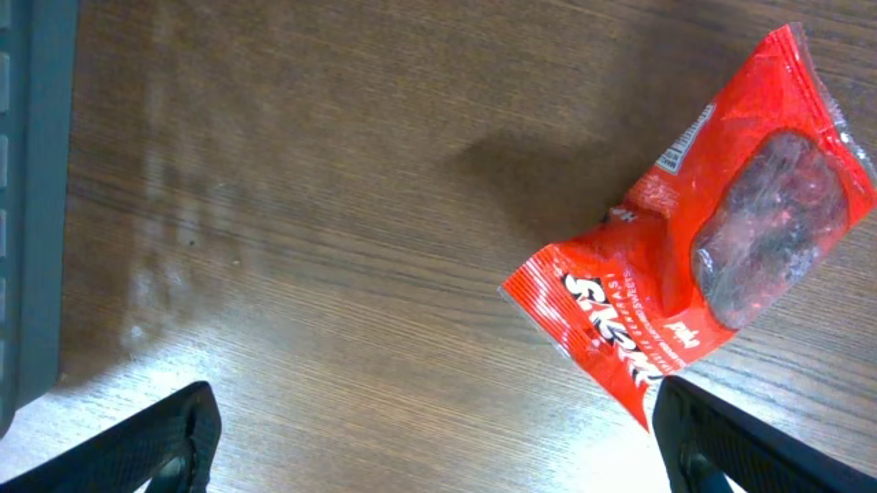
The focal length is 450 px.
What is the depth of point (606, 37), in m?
0.21
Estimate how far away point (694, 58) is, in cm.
20.9
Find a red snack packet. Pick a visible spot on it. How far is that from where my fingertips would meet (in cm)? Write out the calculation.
Where the fingertips would meet: pixel (435, 405), depth ≈ 9.5 cm
Red snack packet: pixel (640, 292), depth ≈ 17.9 cm
Forward = object depth - fingertip depth = 17.9 - 9.5 = 8.4 cm
Right of the fingertips ≈ 8.2 cm
Down from the fingertips ≈ -1.6 cm
Distance = sqrt(forward^2 + right^2 + down^2) = sqrt(8.4^2 + 8.2^2 + (-1.6)^2) = 11.8 cm
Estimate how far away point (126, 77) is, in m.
0.24
